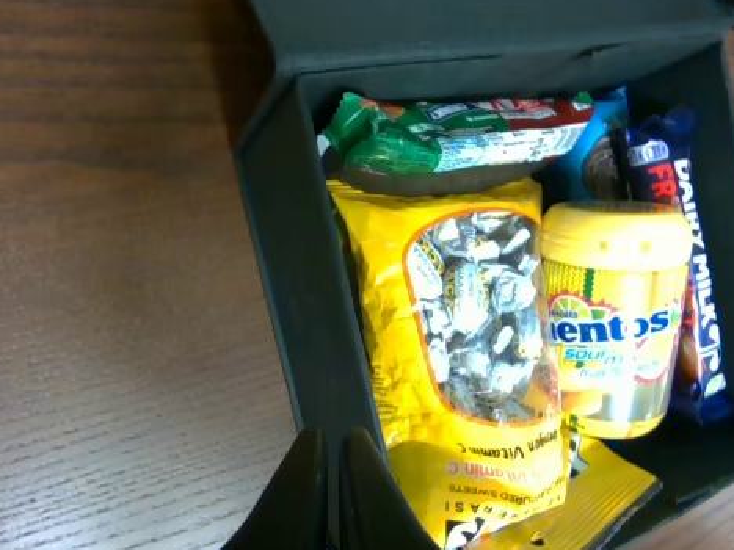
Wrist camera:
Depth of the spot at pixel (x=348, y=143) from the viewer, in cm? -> 17.3 centimetres
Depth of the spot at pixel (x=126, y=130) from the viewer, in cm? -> 19.5 centimetres
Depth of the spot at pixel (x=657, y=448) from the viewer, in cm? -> 24.4 centimetres
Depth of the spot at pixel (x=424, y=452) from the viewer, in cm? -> 17.7 centimetres
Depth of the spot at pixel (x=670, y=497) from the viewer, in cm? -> 21.3 centimetres
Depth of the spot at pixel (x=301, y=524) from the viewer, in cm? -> 6.0 centimetres
